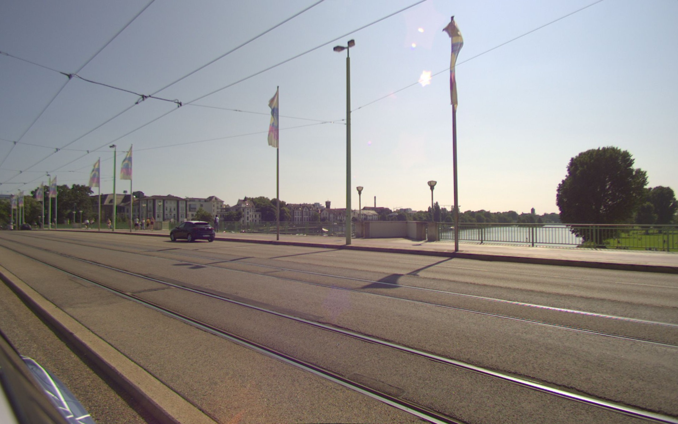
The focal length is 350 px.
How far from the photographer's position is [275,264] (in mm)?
10481

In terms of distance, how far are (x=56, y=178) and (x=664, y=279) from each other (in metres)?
84.0

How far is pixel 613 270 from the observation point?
34.2ft

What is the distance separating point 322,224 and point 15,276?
63.6 ft

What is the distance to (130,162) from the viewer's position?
4069 centimetres

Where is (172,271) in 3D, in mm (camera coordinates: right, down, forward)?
(-4215, 1550, 9215)

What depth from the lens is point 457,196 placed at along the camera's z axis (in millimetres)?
14997

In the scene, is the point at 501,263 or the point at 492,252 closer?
the point at 501,263

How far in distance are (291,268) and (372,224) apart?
14.2 metres

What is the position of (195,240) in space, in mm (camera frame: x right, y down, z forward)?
(-9168, 1910, 23298)

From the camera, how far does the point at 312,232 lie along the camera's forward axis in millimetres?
27305

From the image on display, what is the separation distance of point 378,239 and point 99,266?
51.2 feet

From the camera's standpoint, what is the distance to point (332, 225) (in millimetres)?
25974

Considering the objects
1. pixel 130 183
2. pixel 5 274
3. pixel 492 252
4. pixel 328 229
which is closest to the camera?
pixel 5 274

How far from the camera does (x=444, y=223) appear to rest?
20.2m

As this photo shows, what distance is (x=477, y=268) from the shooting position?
10.7m

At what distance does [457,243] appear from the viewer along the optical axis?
61.2 ft

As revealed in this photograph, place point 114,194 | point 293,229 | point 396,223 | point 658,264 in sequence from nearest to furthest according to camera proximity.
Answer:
point 658,264 < point 396,223 < point 293,229 < point 114,194

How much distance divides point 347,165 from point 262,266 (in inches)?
398

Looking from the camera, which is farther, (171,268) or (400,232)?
(400,232)

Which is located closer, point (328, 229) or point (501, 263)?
point (501, 263)

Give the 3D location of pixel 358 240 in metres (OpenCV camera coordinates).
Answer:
(1.56, 1.80, 22.10)

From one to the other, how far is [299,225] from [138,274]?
1943 cm
